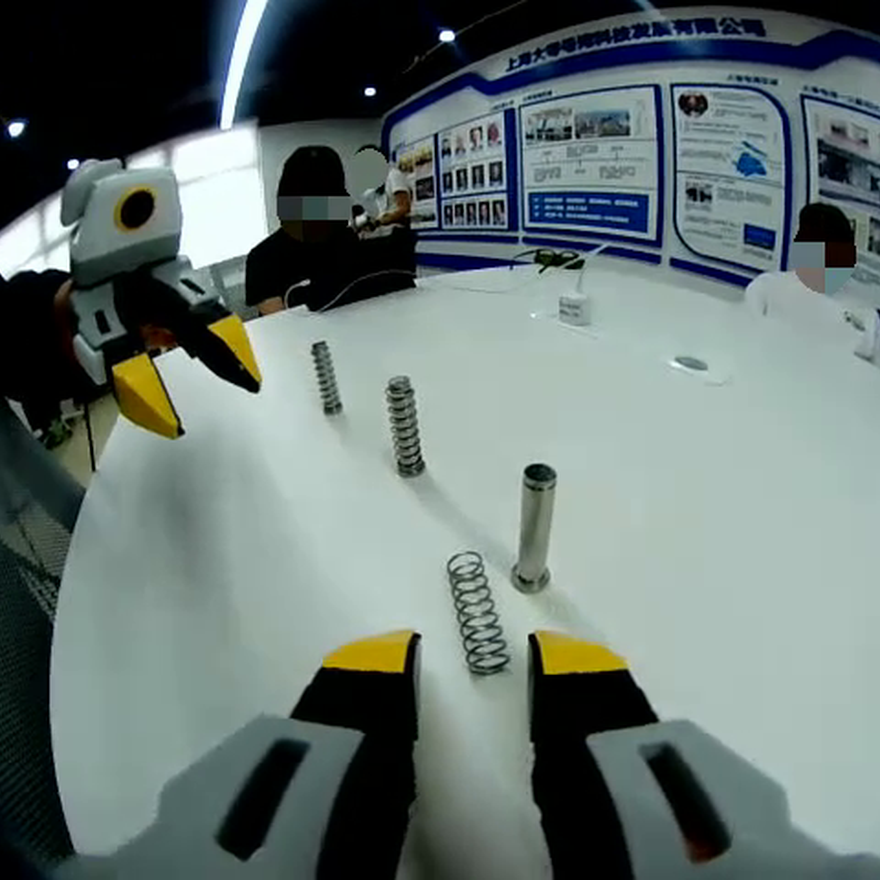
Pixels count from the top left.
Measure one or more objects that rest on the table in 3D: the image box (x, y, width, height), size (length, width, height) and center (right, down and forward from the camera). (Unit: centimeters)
1. metal pin: [512, 464, 45, 130], [1.2, 1.1, 5.7], [3.5, 3.6, 13.7] cm

